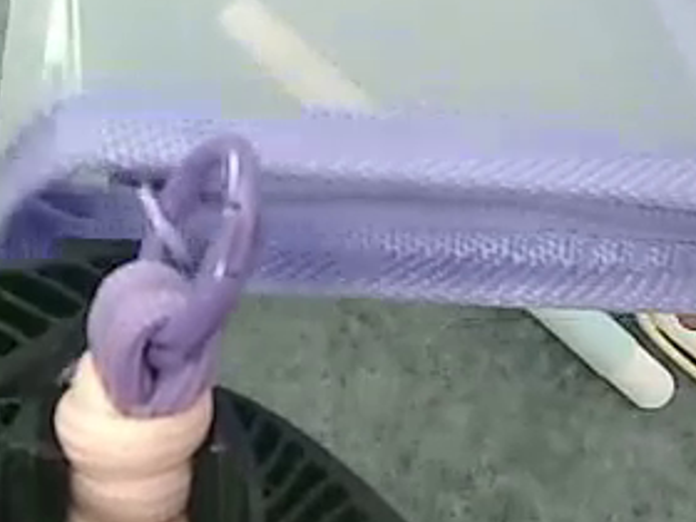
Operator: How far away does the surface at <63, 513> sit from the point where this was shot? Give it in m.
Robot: About 0.120 m.
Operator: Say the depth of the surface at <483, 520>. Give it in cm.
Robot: About 29.1 cm.
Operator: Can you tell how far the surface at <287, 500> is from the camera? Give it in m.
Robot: About 0.115 m.
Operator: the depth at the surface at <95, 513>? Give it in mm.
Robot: About 121 mm.
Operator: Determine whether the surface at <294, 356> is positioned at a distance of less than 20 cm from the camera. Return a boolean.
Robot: False
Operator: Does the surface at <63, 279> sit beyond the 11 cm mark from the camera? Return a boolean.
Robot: True
